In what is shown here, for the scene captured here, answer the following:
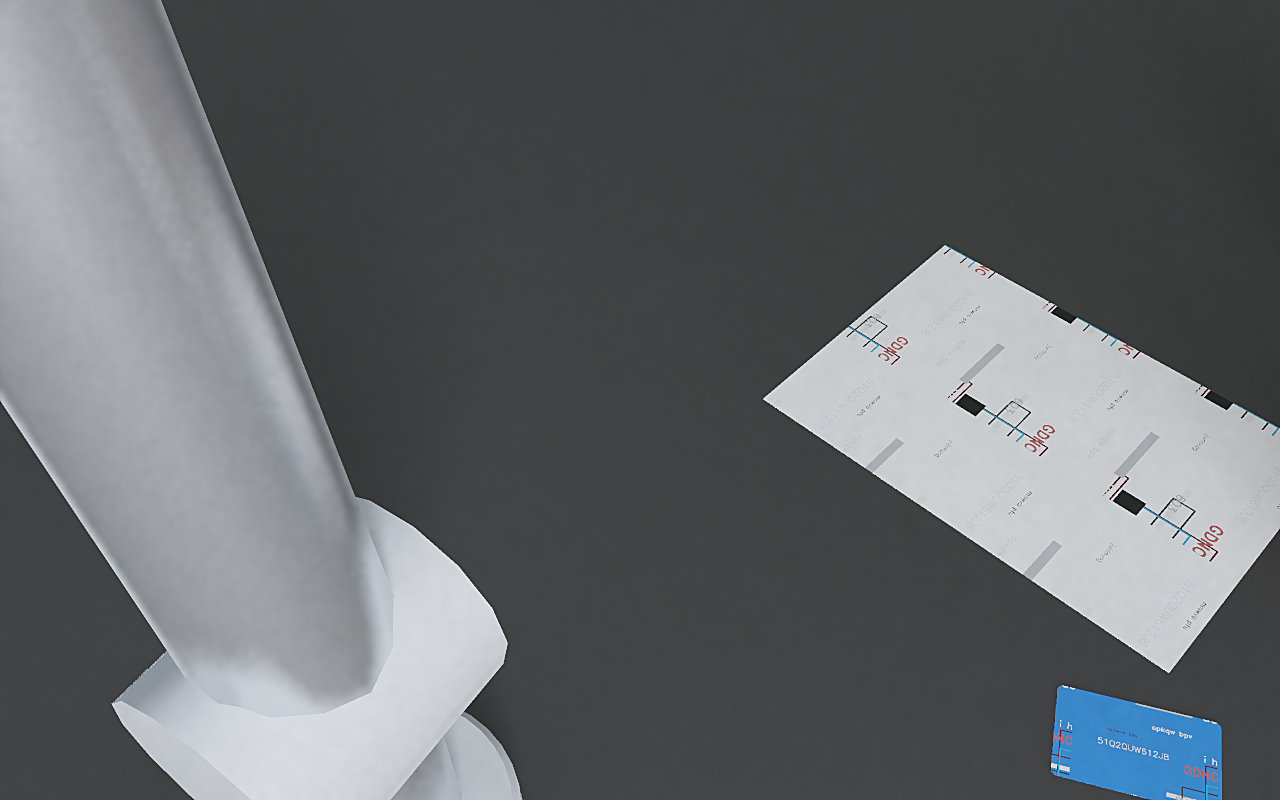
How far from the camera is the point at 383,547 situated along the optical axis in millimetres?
480

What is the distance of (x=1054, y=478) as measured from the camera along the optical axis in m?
0.776

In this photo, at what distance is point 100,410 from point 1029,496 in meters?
0.592

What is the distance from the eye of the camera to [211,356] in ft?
1.076

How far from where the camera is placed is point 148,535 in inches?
14.21

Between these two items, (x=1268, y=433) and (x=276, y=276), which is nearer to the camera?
(x=1268, y=433)

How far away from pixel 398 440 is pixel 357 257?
0.614 feet

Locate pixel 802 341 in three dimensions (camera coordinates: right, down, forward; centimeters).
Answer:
(11.4, -4.1, 86.0)

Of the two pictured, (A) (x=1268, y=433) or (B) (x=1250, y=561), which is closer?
(B) (x=1250, y=561)

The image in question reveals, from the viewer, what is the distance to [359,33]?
1.128m

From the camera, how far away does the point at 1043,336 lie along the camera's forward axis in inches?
33.76

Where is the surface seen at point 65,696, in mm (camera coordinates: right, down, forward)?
(-324, 167, 692)

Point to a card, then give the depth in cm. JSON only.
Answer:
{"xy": [1135, 748], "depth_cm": 65.7}

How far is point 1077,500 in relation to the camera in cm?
76.5

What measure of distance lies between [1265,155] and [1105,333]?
0.860 ft

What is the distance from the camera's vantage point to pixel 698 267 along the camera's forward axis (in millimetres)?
912

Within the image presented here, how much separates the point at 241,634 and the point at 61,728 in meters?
0.352

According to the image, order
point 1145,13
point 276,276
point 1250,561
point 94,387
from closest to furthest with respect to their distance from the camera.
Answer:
point 94,387, point 1250,561, point 276,276, point 1145,13
